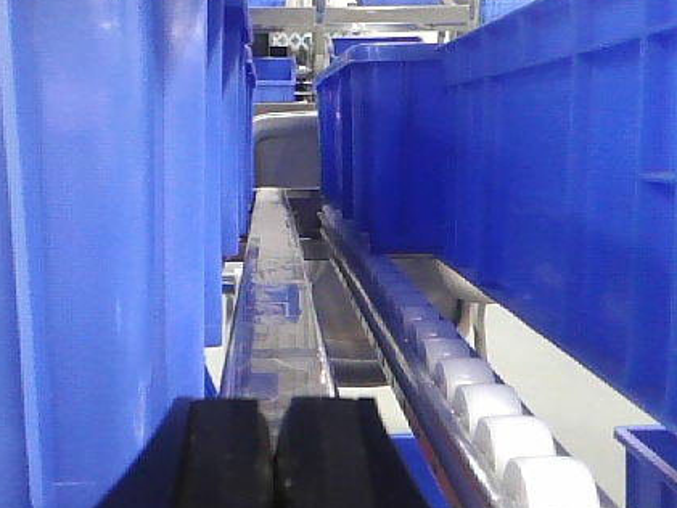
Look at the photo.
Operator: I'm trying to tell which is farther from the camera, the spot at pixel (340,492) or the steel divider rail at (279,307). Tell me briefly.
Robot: the steel divider rail at (279,307)
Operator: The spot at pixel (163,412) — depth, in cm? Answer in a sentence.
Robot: Its depth is about 21.9 centimetres.
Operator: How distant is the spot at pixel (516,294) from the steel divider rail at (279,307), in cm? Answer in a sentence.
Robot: My estimate is 13.5 centimetres.
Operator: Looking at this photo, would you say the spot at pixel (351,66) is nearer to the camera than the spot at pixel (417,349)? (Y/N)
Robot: N.
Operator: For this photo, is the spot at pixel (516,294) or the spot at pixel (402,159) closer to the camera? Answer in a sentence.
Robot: It looks like the spot at pixel (516,294) is nearer.
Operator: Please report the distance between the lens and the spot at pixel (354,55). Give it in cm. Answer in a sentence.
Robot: It's roughly 65.9 centimetres from the lens.
